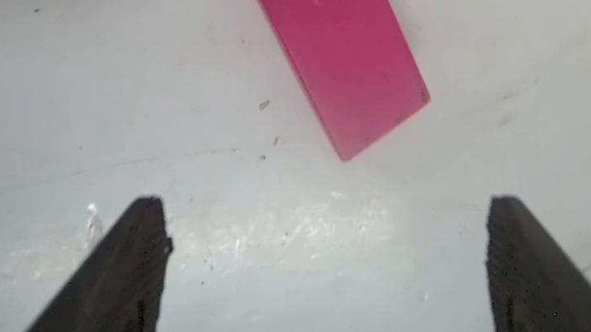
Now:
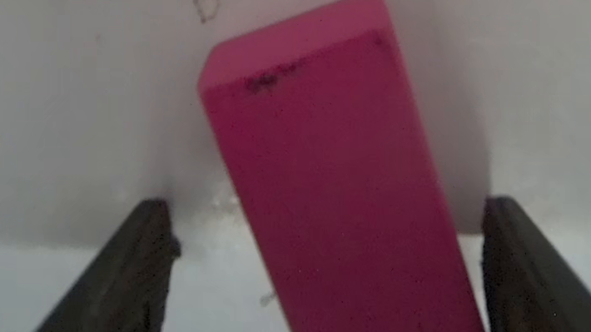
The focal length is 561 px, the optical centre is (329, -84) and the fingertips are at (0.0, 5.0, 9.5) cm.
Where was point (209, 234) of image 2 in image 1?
[237, 54]
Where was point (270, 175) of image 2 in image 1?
out of view
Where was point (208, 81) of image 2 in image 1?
out of view
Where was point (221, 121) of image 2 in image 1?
out of view
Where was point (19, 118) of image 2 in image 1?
out of view
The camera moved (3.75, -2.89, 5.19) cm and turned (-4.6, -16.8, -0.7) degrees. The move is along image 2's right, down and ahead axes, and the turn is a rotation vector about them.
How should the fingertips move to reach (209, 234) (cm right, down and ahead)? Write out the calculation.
Same point in image 1: (237, 54)
Lens distortion: small
With the camera's turn undone = (237, 54) rotated by (4.6, 16.8, 0.7) degrees = (402, 6)
Shift in y = 6 − 234 = -228 px
Pixels from centre = 6 − (-84) = 90 px
Depth = (focal length × move down − pixels from centre × move ahead) / shift = (561 × (-2.89) − 90 × 5.19) / (-228) = (-1621.29 − 467.1) / (-228) = -2088.39 / (-228) = 9.2 cm
Right of the camera ≈ -2.0 cm
Down from the camera ≈ 4.9 cm
Offset = (right, down, depth) − fingertips = (-2.0, 4.9, 9.2) − (0.0, 5.0, 9.5) = (-2.0, -0.1, -0.3) cm
Between the fingers? yes
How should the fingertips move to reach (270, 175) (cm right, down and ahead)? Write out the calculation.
Same point in image 1: out of view, so can't triangulate
Depth ≈ 7.9 cm
Right of the camera ≈ -0.8 cm
Down from the camera ≈ 3.4 cm
Offset = (right, down, depth) − fingertips = (-0.8, 3.4, 7.9) − (0.0, 5.0, 9.5) = (-0.8, -1.6, -1.6) cm
Between the fingers? no
